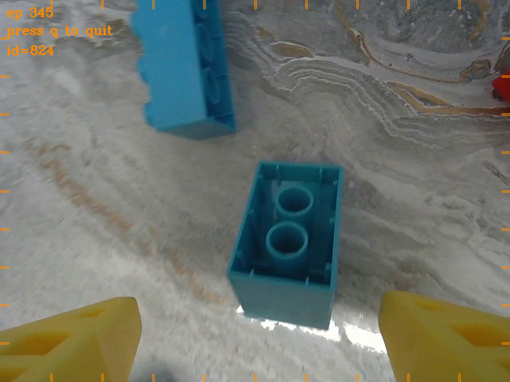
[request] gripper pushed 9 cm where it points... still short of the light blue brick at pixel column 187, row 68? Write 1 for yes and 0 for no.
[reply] 0
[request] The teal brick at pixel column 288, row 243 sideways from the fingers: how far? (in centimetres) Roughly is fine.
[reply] 1 cm to the right
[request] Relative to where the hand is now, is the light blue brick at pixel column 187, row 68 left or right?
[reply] left
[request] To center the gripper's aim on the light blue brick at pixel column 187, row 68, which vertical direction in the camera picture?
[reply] up
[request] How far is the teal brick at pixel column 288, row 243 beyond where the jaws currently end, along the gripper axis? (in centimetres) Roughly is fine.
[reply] 2 cm
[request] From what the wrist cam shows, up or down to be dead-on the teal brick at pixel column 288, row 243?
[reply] up
